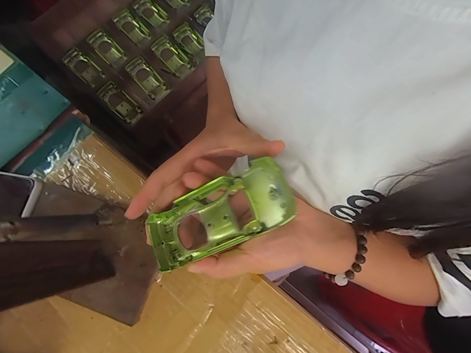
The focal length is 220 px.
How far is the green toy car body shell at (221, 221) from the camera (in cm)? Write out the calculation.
Edge pixels: (151, 247), (287, 183)
True size: about 13.0 cm
Size in the image = sqrt((287 - 151)^2 + (247 - 183)^2) = 150 px
Depth = focal length * true size / size in the image = 220 * 13.0 / 150 = 19.1 cm
